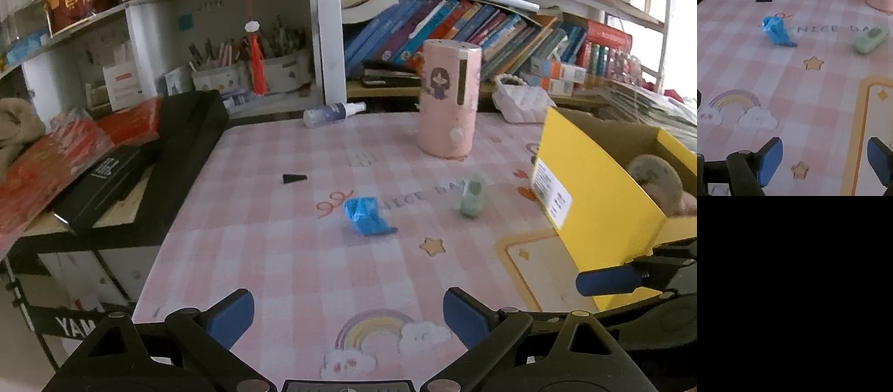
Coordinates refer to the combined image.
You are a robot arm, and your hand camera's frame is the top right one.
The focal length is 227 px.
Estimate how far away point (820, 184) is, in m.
0.196
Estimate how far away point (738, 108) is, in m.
0.246
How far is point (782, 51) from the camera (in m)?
0.310
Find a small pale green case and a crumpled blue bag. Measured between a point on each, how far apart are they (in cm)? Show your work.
Small pale green case: pixel (871, 40), depth ≈ 30.5 cm
Crumpled blue bag: pixel (777, 32), depth ≈ 29.6 cm
Offset in the image plane ≈ 12.9 cm
Depth offset = 30.5 - 29.6 = 0.9 cm
Distance = √(offset in the image plane² + depth offset²) = √(12.9² + 0.9²) = 12.9 cm
